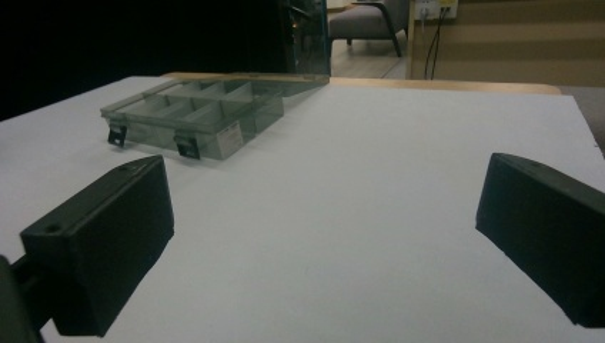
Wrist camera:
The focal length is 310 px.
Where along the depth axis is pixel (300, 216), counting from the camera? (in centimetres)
23.5 cm
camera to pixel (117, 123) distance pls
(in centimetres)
36.8 cm
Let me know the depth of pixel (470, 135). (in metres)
0.304 m
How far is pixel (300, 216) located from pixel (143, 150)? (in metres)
0.236 m
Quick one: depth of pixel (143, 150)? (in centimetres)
36.6 cm
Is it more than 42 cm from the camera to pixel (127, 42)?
yes
